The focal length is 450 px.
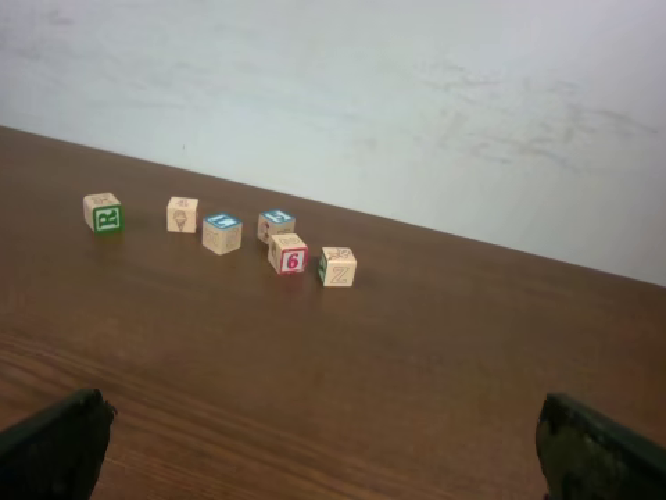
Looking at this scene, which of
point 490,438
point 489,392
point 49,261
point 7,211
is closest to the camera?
point 490,438

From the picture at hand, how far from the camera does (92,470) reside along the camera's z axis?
87 millimetres

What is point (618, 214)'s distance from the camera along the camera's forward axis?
22.48 inches

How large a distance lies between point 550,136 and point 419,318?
0.289 m

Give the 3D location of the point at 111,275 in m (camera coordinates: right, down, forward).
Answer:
(-0.206, 0.024, 0.412)

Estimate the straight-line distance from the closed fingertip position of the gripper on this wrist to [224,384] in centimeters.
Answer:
24.9

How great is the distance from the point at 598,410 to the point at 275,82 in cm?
49.9

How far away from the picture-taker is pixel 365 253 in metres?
0.534

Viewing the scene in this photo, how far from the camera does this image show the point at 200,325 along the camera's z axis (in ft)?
1.228

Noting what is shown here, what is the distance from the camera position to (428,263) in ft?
1.773

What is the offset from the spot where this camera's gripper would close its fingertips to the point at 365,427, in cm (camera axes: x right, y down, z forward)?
(2.5, 8.8, 21.8)

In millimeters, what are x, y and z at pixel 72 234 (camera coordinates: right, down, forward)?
(-271, -17, 459)

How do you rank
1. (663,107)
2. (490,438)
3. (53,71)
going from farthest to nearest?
(53,71)
(663,107)
(490,438)

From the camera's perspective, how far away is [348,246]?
544mm

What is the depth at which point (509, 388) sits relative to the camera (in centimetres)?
37.4

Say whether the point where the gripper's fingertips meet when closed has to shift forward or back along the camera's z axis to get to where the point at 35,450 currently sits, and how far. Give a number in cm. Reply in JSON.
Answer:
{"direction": "back", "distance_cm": 2.5}

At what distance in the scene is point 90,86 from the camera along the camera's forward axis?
2.077 feet

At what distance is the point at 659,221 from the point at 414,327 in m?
0.374

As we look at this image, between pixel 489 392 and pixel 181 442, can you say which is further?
pixel 489 392

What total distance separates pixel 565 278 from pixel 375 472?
40.6cm

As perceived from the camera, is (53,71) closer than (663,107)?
No

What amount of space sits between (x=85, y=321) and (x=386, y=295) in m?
0.277

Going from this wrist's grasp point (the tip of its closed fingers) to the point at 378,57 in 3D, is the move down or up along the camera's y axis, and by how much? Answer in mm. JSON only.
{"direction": "up", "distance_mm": 266}

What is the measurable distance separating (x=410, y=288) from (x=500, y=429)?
182 mm

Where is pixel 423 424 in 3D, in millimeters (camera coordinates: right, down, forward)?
(65, 125, 325)

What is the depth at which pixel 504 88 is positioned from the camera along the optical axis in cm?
53.0

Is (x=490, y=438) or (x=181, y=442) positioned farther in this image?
(x=490, y=438)
